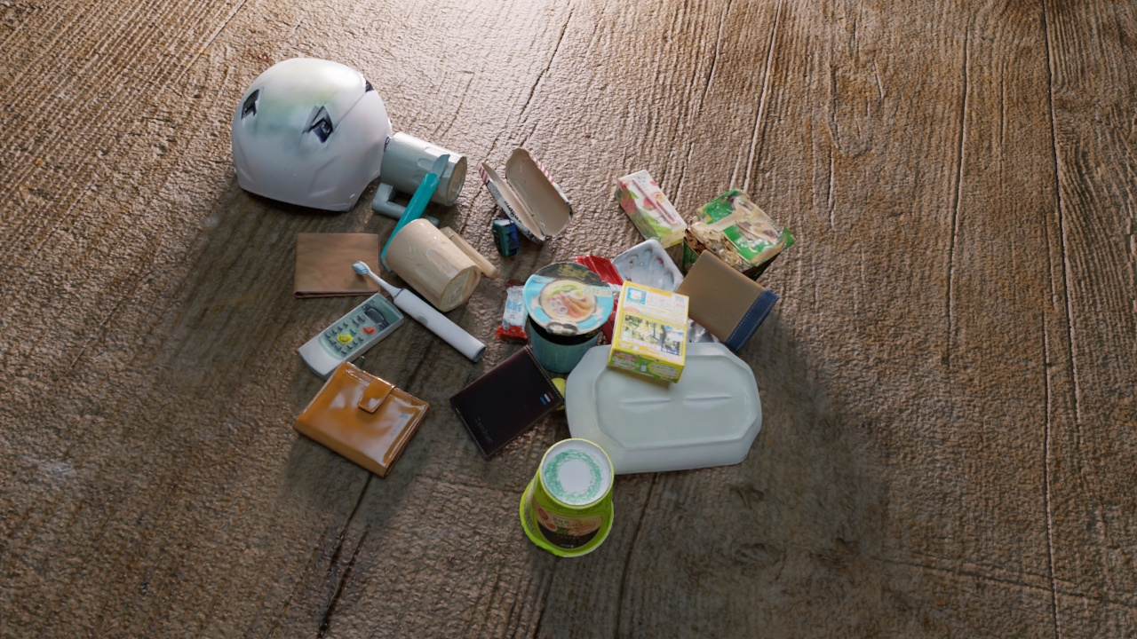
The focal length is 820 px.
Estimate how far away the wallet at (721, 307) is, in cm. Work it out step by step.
Edges: (687, 272), (759, 325)
True span ≈ 11.6 cm
Span in the image = √((759 − 687)² + (325 − 272)²) = 89 px
Depth = focal length × true span ÷ span in the image = 820 × 11.6 ÷ 89 = 106.9 cm
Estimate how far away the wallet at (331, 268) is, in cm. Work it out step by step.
Edges: (294, 265), (379, 265)
True span ≈ 11.7 cm
Span in the image = 379 − 294 = 85 px
Depth = focal length × true span ÷ span in the image = 820 × 11.7 ÷ 85 = 112.9 cm
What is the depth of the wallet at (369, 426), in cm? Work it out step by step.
Edges: (317, 392), (409, 442)
True span ≈ 12.8 cm
Span in the image = √((409 − 317)² + (442 − 392)²) = 105 px
Depth = focal length × true span ÷ span in the image = 820 × 12.8 ÷ 105 = 100.0 cm
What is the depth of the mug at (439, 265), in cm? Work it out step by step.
Edges: (397, 234), (470, 297)
True span ≈ 13.1 cm
Span in the image = √((470 − 397)² + (297 − 234)²) = 96 px
Depth = focal length × true span ÷ span in the image = 820 × 13.1 ÷ 96 = 111.9 cm
